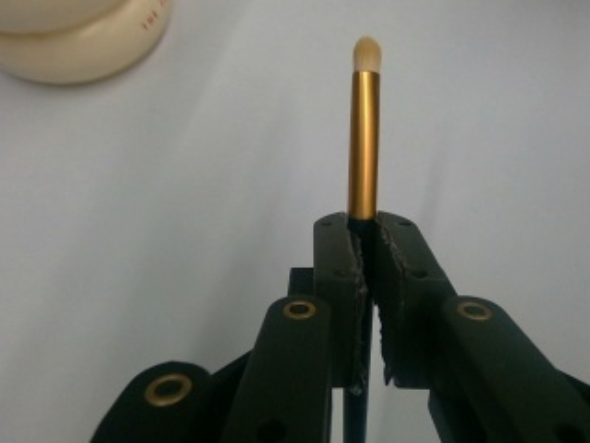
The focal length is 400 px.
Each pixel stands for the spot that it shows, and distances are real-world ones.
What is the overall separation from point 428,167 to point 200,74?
0.132 metres

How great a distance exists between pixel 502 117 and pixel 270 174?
0.129 metres

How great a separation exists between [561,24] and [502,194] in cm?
12.7

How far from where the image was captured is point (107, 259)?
18.8 cm

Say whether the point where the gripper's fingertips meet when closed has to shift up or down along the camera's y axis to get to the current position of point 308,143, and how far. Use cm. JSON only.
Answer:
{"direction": "up", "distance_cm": 4.8}

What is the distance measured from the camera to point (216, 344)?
173 mm

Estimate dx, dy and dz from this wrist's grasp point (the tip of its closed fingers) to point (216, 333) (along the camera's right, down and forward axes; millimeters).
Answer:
(-52, 40, 62)

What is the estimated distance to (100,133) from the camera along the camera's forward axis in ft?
0.689

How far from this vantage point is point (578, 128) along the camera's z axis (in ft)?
0.675

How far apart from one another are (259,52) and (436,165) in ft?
0.380

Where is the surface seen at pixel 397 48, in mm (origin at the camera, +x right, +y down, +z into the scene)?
(59, -99, 225)

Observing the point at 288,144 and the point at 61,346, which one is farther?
the point at 288,144

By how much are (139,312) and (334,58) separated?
0.165m

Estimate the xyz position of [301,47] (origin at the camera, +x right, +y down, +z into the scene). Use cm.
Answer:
(0.4, -9.9, 22.7)

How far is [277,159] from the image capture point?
203 millimetres

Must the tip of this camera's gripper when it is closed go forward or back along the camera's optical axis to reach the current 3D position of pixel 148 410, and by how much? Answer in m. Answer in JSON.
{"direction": "back", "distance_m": 0.068}

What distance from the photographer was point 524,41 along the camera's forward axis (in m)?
0.226

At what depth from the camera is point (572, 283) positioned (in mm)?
177

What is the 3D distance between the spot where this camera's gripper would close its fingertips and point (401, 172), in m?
0.099

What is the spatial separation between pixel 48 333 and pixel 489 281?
19.5 cm

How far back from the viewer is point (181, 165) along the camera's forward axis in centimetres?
20.3

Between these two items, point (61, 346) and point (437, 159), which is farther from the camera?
point (437, 159)

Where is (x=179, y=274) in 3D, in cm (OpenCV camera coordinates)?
(-5.1, 2.4, 18.4)

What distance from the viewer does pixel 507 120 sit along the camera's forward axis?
0.208 m

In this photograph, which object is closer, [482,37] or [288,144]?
[288,144]

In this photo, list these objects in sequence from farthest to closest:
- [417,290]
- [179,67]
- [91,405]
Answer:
1. [179,67]
2. [91,405]
3. [417,290]

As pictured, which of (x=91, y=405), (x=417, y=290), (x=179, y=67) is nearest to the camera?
(x=417, y=290)
